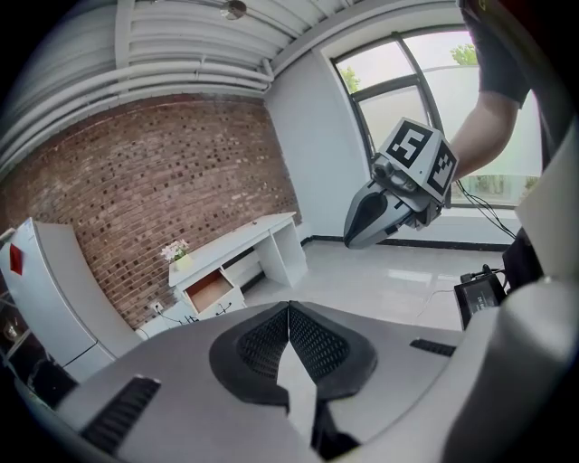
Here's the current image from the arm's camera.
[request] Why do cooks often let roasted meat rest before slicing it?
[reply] Resting helps the meat keep more of its juices when it is cut.
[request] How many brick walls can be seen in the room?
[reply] One
[request] For this image, is the drawer seen at <211, 288> less than 60 cm away from the camera? True or false?
[reply] false
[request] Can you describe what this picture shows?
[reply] A wide-angle view of a room with a brick wall, a white desk with flowers on it, a tall white cabinet or fridge, and a person's arm by a second gripper with black-and-white markers.
[request] What's the z-distance of the spot at pixel <390, 285> from the camera? Use centimeters.
[reply] 105.6 cm
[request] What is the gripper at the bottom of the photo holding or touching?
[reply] Something thin and white
